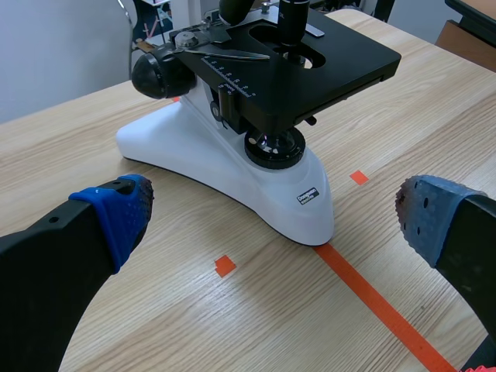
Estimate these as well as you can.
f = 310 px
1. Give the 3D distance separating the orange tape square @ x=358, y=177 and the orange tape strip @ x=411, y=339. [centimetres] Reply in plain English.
Best guess: 20.1 centimeters.
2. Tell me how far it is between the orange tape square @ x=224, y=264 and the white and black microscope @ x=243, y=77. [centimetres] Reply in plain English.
Roughly 19.5 centimeters.
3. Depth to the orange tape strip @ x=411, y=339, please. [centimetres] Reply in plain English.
I'd estimate 28.4 centimeters.
